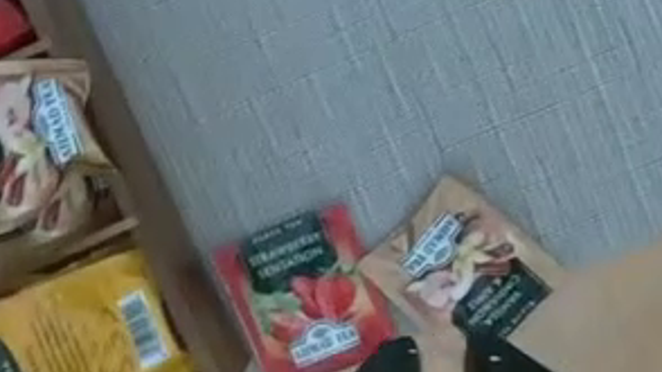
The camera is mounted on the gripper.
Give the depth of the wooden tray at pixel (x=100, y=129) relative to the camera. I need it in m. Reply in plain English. 0.293 m, roughly.
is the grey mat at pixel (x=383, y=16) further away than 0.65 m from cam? No.
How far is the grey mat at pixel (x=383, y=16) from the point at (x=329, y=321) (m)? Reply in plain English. Roughly 0.140 m.
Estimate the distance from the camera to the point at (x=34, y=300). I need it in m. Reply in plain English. Estimated at 0.282 m.
